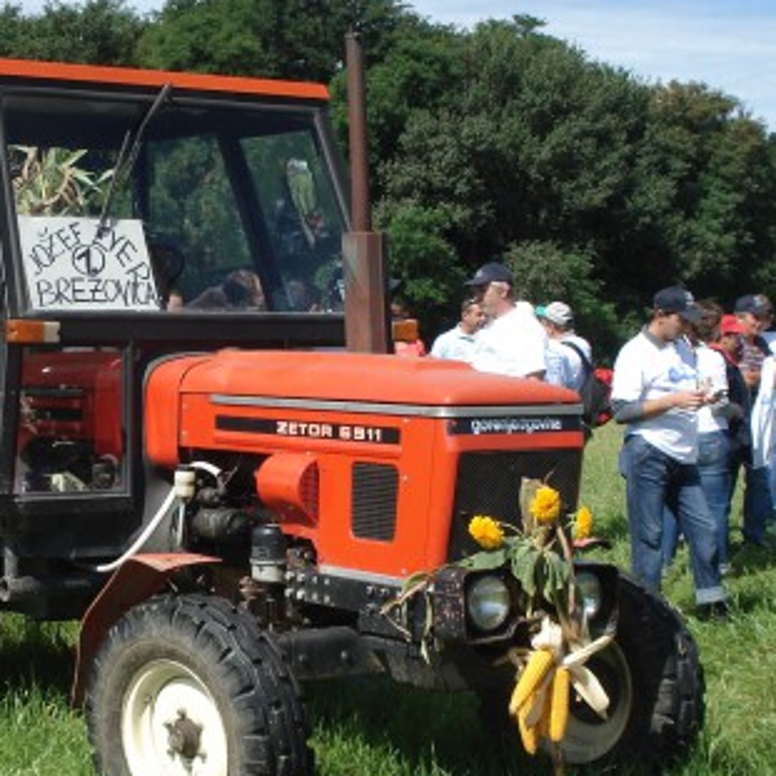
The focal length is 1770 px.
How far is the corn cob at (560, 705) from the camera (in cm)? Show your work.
Edge pixels: (562, 666), (555, 744)
Real size ≈ 22.0 cm
Apparent size = √((562 - 555)² + (744 - 666)²) = 78 px
Depth = focal length · real size / apparent size = 1770 · 22.0 / 78 = 499.2 cm
